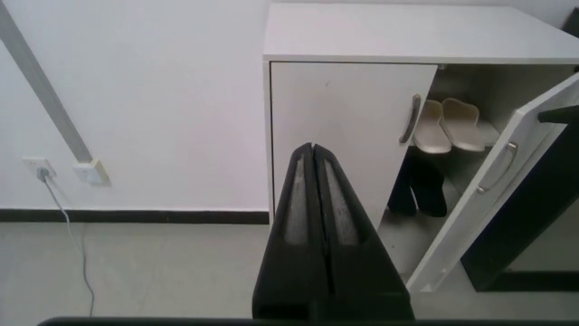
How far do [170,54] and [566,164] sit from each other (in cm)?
98.6

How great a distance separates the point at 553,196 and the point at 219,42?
89.1 centimetres

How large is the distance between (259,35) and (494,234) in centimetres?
90.6

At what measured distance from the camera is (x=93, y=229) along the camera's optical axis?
3.788ft

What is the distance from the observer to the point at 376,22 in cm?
55.5

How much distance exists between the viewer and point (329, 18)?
563 mm

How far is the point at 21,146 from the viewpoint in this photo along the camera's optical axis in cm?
92.2

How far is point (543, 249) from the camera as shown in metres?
0.881

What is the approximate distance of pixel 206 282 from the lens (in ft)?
3.366

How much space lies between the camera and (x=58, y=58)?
0.737 metres

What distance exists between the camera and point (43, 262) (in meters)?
1.065

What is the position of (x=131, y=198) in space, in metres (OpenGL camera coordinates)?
(-0.579, -0.120, -1.094)

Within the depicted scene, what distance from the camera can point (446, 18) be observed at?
0.591 metres

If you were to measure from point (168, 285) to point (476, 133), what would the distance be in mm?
1028

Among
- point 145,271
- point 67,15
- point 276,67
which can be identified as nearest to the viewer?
point 276,67

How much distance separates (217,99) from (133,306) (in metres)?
0.735

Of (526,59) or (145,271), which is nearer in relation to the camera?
(526,59)

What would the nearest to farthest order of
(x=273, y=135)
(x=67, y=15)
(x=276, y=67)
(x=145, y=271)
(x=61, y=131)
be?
(x=276, y=67) → (x=273, y=135) → (x=67, y=15) → (x=61, y=131) → (x=145, y=271)

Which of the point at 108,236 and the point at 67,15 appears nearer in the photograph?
the point at 67,15

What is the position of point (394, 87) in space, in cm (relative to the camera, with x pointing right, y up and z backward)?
(17.3, 12.8, -47.8)

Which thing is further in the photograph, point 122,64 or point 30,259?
point 30,259

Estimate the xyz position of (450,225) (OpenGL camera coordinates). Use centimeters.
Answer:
(35.8, -12.9, -64.8)

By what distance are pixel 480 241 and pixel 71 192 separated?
1434mm
